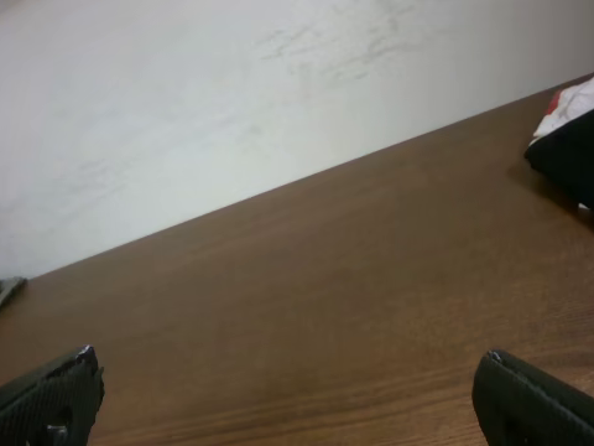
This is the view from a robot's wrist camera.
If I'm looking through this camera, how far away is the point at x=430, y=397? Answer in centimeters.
26.3 centimeters
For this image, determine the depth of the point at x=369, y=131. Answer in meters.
0.596 meters
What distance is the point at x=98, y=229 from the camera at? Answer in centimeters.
67.1 centimeters
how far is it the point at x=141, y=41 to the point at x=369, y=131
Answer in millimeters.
341 millimeters
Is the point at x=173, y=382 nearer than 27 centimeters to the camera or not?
no
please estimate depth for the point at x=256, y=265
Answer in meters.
0.474 meters
